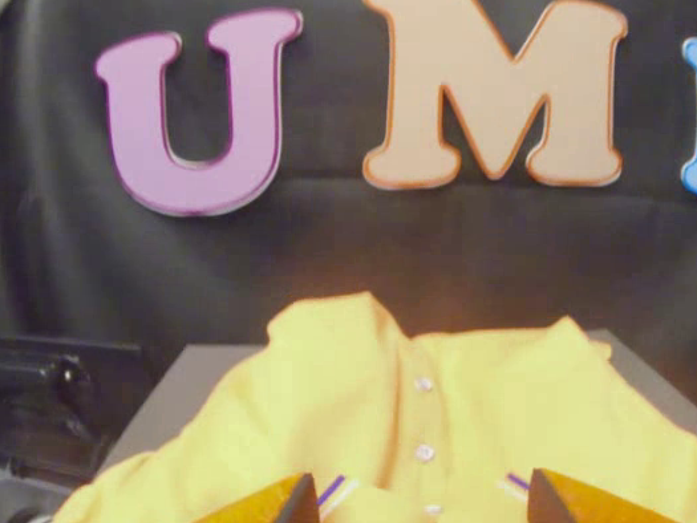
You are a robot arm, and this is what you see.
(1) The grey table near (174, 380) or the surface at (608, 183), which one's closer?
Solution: the grey table near (174, 380)
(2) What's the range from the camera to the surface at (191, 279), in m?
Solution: approx. 0.618 meters
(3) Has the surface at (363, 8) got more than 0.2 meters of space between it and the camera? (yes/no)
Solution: yes
